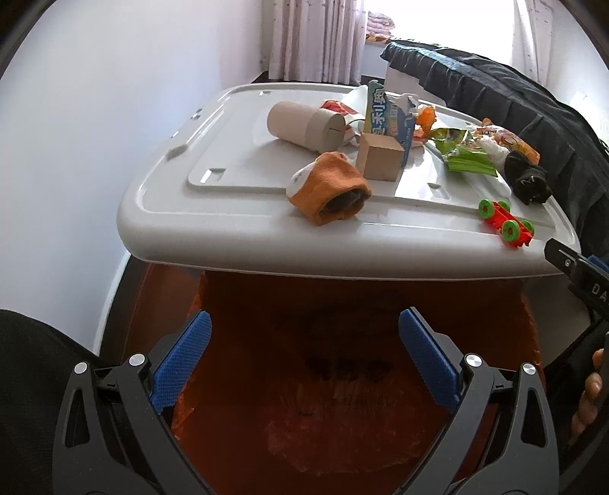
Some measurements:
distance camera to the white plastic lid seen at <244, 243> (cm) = 15.5
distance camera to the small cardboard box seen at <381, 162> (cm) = 19.3
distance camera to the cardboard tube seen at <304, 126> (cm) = 20.9
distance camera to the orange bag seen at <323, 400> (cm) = 35.0
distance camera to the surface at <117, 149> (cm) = 37.0
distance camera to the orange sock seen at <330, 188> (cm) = 14.1
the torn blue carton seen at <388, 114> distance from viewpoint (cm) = 19.3
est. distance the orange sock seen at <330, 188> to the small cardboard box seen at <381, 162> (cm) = 8.4
